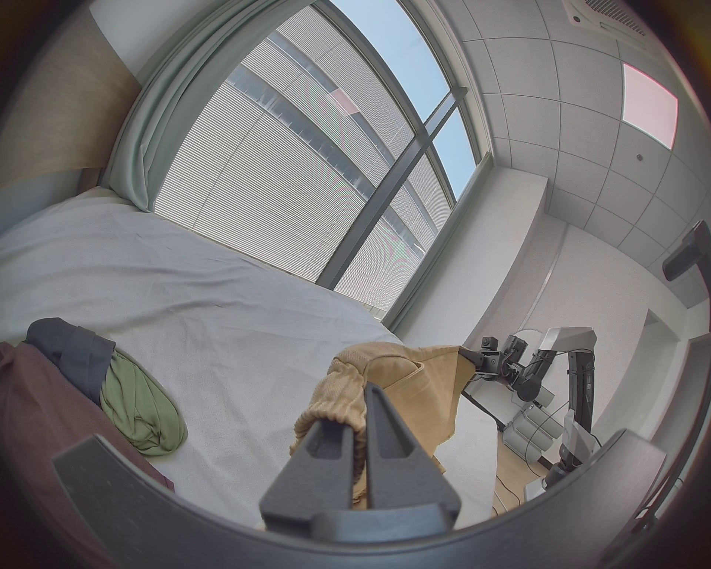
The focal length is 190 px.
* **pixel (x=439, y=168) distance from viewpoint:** 172.2 cm.
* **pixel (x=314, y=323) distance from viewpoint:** 78.0 cm.
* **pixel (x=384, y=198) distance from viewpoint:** 146.5 cm.
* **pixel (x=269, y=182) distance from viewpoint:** 100.6 cm.
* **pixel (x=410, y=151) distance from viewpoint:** 145.6 cm.
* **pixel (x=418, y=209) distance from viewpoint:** 182.4 cm.
